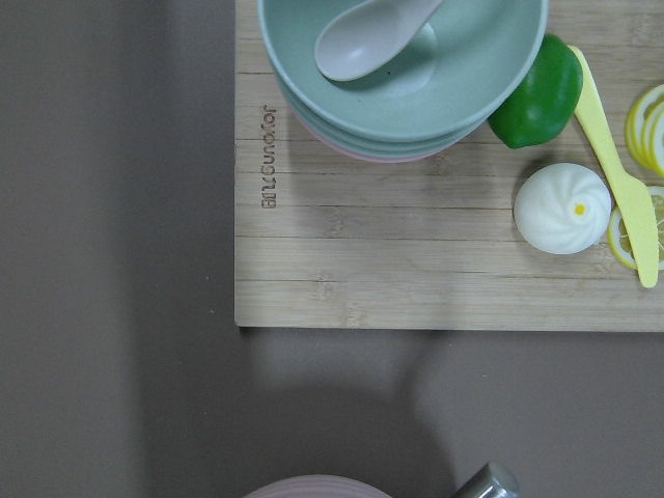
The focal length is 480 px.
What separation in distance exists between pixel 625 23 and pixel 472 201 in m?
0.161

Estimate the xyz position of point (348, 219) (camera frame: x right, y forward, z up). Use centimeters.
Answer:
(1.0, 33.3, 1.9)

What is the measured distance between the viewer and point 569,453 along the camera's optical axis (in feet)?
1.172

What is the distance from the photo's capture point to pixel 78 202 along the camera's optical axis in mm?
349

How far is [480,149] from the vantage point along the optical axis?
0.330 meters

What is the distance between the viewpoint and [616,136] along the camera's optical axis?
331 millimetres

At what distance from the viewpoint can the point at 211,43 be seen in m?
0.343

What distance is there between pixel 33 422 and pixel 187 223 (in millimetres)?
190

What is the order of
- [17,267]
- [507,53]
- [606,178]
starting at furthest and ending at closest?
[17,267] > [606,178] > [507,53]

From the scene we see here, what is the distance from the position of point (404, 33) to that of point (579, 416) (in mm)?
298

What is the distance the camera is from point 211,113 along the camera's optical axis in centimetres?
34.5

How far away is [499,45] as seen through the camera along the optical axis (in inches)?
9.78

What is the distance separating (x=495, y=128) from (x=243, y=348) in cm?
23.2

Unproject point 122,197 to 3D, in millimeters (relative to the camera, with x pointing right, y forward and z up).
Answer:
(-153, 349, 36)

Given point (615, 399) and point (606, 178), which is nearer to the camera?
point (606, 178)

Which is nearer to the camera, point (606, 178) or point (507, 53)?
point (507, 53)

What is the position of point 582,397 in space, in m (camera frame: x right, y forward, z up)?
(0.185, 0.355, -0.112)

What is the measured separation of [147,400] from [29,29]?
11.15 inches

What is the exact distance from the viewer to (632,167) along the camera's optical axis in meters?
0.333

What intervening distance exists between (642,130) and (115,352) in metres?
0.402

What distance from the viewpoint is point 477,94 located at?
9.51 inches

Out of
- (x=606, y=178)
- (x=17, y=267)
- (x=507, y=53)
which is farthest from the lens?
(x=17, y=267)

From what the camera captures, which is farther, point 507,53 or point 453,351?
point 453,351
